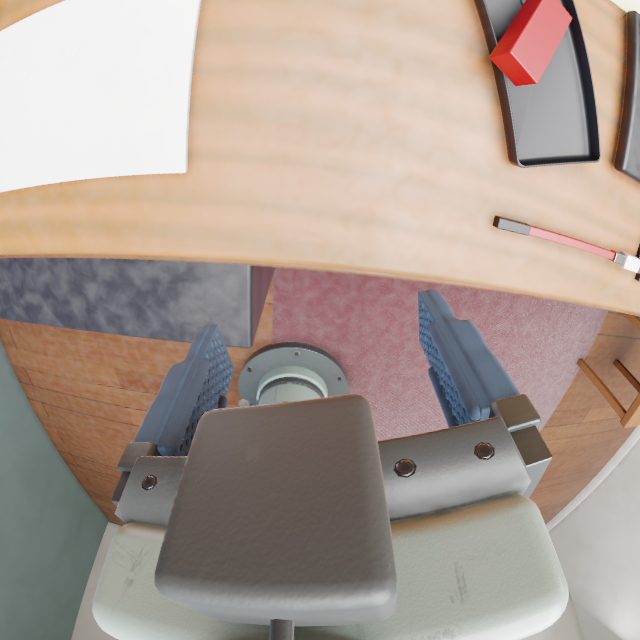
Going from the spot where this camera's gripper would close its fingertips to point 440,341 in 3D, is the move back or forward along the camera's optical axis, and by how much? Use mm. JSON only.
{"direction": "back", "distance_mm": 44}

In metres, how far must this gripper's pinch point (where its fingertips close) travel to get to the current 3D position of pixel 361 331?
1.151

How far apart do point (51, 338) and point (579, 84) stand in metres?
2.048

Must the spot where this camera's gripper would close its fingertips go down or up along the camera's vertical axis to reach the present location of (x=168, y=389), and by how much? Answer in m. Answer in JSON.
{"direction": "down", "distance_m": 0.020}

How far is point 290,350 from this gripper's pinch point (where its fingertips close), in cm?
114.7

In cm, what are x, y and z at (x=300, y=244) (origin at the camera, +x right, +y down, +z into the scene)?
(-2.2, -8.5, 36.7)

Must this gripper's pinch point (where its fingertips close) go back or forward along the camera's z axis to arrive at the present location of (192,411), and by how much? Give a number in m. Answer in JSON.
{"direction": "back", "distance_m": 0.048}

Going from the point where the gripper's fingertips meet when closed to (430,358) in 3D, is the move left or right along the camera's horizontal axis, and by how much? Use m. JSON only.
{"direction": "right", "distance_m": 0.048}

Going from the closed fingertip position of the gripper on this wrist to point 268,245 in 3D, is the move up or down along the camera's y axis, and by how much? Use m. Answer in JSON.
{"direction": "up", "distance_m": 0.090}

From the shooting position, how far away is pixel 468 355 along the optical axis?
0.102 metres

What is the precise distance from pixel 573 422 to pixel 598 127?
2.184 meters

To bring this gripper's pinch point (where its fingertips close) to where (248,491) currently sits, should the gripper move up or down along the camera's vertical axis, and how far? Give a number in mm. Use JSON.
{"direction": "down", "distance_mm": 18}

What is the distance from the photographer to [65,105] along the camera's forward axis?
25.4 centimetres

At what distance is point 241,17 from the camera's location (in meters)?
0.234

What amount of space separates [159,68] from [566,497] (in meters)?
3.948

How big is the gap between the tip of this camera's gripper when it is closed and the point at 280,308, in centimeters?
109.4

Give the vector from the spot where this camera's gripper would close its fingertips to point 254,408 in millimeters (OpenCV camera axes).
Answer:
(-11, 9, -102)

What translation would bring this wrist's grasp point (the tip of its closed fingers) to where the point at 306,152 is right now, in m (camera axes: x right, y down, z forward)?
(-0.014, -0.180, 0.157)

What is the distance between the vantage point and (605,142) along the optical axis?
281mm

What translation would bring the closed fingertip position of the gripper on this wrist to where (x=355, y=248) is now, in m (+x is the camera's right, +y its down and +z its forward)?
(0.040, -0.087, 0.212)
